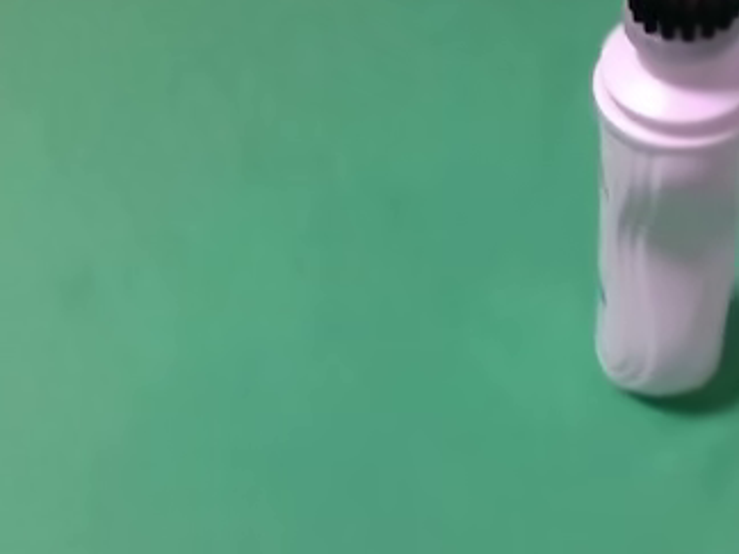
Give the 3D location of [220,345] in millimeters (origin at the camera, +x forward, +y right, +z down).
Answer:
(428, -46, 21)

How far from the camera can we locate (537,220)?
0.443 metres

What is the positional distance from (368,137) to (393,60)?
0.034 meters

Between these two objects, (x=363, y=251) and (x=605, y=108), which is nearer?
(x=605, y=108)

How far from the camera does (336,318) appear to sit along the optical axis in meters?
0.429

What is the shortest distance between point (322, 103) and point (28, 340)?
12.6cm

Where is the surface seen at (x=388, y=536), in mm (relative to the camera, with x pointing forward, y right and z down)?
(382, 5, 72)

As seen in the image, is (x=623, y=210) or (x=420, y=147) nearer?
(x=623, y=210)

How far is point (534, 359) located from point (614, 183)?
92mm

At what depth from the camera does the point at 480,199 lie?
0.450 metres

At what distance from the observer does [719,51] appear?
298 millimetres

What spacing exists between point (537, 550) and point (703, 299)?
82mm

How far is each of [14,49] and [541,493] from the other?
0.253 meters

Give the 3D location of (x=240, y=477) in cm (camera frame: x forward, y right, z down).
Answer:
(40.0, -3.7, 5.8)

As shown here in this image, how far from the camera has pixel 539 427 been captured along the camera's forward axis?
399 mm

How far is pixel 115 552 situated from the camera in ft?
1.277

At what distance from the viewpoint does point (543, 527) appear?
1.240 ft

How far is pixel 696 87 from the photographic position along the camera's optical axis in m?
0.303

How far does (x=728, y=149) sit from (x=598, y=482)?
11.4 centimetres

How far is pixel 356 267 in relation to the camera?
43.9cm

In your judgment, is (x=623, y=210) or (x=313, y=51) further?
(x=313, y=51)
